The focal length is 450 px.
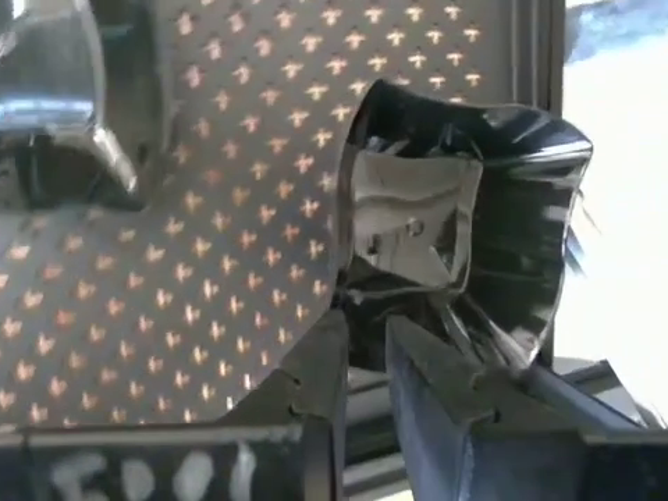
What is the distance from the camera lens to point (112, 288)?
5.96 inches

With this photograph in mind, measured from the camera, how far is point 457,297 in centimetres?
17.9

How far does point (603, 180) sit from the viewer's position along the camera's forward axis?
8.23 inches

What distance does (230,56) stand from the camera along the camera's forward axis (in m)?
0.148

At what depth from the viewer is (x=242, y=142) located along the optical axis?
155 mm

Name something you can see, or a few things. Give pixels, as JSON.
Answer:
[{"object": "black mesh tray", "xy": [203, 265]}]

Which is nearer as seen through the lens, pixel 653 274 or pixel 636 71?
pixel 636 71

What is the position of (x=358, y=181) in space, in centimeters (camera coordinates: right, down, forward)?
(0.9, -2.5, 16.5)

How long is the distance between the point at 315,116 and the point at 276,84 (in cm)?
1.7

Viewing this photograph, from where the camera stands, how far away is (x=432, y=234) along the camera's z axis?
17.5cm

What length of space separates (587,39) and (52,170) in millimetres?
209

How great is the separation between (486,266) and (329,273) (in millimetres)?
62

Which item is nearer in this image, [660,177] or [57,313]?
[57,313]

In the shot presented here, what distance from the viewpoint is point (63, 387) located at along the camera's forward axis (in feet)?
0.502

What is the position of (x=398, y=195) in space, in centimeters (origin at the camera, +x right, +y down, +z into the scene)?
(2.4, -2.1, 17.0)

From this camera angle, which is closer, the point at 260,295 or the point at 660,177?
the point at 260,295

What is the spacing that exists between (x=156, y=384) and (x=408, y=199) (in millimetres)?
115

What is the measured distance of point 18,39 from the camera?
0.121 metres
